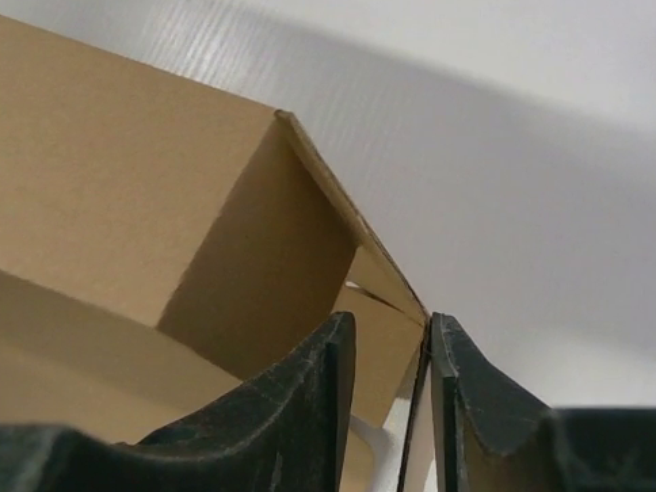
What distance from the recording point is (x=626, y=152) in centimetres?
29.3

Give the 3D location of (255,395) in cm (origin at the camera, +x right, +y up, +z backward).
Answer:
(-1.1, -2.3, -9.2)

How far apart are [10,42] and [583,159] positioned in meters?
0.254

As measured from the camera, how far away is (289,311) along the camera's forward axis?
0.192m

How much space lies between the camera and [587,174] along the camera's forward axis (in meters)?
0.296

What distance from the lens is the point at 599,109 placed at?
29.8 cm

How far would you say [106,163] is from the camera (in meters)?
0.146

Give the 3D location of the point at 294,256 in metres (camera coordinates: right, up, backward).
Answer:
(-0.009, -0.003, -0.181)

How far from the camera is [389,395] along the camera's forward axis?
0.292m

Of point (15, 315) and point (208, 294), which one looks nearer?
point (208, 294)

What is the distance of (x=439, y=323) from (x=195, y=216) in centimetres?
6.0

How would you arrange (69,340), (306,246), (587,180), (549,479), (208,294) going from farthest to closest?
(69,340) → (587,180) → (306,246) → (208,294) → (549,479)

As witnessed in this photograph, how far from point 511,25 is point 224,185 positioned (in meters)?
0.237

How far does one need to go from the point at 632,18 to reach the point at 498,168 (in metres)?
0.112

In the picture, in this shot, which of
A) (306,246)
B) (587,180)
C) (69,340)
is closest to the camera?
(306,246)

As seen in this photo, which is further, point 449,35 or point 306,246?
point 449,35

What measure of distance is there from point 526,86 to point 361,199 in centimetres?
10.9

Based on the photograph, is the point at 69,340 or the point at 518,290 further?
the point at 69,340

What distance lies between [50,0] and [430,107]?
0.231m

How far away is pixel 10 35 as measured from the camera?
16.2cm

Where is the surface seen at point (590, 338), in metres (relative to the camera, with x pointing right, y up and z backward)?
(0.135, -0.048, -0.286)

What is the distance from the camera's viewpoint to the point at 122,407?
1.077 feet

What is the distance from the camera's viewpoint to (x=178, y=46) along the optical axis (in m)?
0.348
